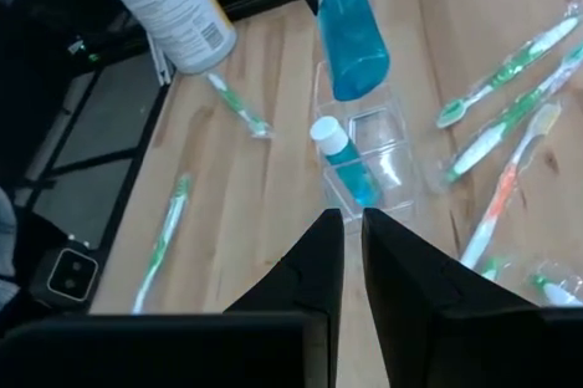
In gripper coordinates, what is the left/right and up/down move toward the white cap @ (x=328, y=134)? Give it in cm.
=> Left by 0.3 cm, down by 3.0 cm.
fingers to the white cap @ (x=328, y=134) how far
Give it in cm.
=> 19.0 cm.
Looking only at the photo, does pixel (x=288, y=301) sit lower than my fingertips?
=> Yes.
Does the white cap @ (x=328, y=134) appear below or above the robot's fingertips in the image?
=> Above.
